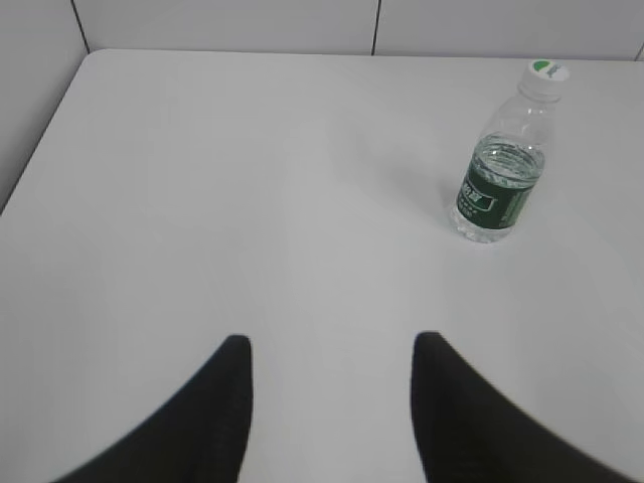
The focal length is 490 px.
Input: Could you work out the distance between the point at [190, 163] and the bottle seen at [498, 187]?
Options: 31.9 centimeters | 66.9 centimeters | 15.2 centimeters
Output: 31.9 centimeters
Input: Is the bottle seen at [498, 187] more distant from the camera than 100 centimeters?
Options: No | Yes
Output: No
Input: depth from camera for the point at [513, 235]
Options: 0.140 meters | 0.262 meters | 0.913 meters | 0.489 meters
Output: 0.489 meters
